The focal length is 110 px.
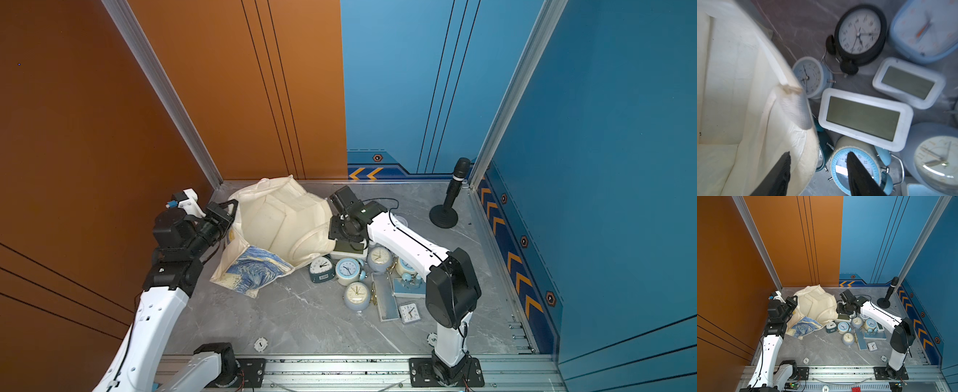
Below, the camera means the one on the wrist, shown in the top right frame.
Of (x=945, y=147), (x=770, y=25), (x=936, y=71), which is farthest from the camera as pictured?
(x=770, y=25)

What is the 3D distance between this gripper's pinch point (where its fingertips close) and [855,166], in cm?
3.2

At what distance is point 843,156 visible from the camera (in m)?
0.201

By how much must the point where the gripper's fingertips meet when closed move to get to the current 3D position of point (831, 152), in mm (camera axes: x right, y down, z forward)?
(14, 53, 128)

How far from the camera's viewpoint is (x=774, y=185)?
6.3 centimetres

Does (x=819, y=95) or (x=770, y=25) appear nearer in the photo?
(x=819, y=95)

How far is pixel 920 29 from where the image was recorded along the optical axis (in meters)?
0.175

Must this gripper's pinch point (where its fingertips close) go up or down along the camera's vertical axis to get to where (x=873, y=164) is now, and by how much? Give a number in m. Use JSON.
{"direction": "down", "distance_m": 0.047}

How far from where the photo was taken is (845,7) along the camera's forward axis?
9.29 inches

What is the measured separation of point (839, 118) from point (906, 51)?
0.475 ft

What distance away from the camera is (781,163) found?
78mm

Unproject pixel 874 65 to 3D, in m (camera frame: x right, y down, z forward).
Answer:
(0.092, -0.059, 0.222)

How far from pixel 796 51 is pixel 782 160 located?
25.2 cm

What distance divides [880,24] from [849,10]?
2.19 inches

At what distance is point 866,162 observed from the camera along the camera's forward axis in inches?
7.55

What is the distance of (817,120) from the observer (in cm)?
22.4

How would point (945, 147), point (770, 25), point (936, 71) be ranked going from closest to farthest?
point (945, 147) < point (936, 71) < point (770, 25)

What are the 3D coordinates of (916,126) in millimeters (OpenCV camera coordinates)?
(135, 41, 181)

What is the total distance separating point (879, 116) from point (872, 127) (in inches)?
0.76

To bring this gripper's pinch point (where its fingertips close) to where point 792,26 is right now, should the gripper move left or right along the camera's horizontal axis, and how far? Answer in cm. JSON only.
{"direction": "left", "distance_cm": 8.5}

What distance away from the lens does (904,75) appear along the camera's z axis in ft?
0.602

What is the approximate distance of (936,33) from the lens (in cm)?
16.9

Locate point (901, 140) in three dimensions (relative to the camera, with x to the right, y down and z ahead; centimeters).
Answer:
(10.8, 5.7, 17.3)

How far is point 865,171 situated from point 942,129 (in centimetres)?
16.1

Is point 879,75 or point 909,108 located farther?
point 879,75

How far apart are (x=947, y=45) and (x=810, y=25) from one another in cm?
24.7
